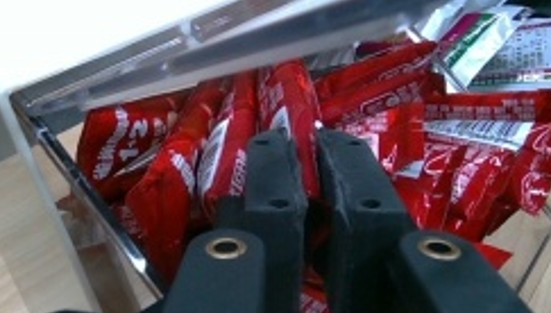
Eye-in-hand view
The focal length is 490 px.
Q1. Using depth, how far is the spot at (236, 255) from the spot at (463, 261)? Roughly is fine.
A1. Looks like 3 centimeters.

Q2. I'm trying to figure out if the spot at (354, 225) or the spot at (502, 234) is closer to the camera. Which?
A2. The spot at (354, 225) is the nearer one.

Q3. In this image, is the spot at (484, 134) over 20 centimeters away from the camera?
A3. no

